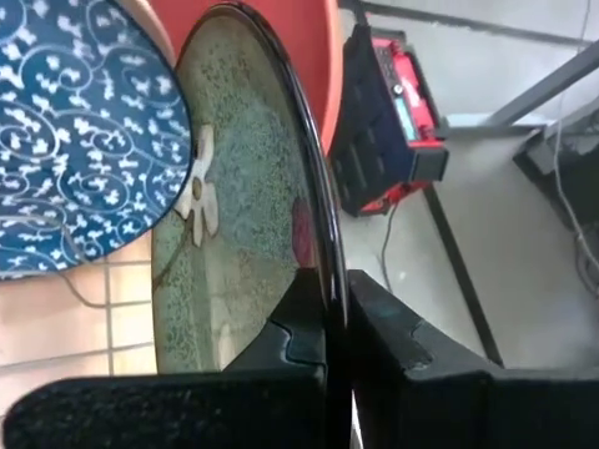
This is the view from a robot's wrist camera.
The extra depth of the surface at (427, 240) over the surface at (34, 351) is 1.29 m.
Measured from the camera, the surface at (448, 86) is 1.91 m away.
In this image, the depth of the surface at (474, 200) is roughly 1.72 m.
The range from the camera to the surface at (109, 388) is 0.03 m.
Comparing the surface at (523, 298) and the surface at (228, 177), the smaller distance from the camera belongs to the surface at (228, 177).
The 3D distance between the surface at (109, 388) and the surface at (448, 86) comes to 2.12 m.
